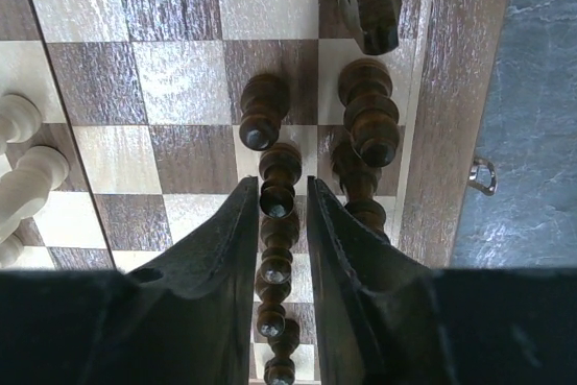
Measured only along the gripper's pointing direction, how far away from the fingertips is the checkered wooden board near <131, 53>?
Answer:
About 3.2 cm.
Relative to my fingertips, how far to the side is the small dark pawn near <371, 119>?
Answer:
Right: 2.4 cm.
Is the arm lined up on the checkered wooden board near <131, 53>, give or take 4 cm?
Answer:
No.
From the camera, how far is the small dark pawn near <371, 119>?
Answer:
About 11.6 cm.
